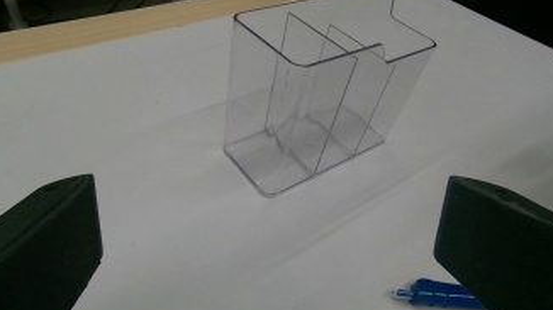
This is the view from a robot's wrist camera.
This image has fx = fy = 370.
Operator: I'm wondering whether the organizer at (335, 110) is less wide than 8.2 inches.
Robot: Yes.
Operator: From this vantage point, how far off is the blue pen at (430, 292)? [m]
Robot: The depth is 0.207 metres.
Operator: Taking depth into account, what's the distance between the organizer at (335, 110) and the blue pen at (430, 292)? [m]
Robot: Just about 0.117 metres.
